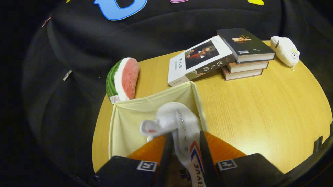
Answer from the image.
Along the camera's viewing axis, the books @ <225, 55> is 12 inches out.
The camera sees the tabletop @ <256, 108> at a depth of 11 inches.
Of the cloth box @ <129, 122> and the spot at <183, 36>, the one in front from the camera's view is the cloth box @ <129, 122>.
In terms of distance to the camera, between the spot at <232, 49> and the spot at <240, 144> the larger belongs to the spot at <232, 49>.
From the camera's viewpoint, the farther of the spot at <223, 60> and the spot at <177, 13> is the spot at <177, 13>.
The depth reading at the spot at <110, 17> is 18 inches.
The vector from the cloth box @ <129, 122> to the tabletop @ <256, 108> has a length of 15 inches.
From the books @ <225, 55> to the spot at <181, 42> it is 15 inches.
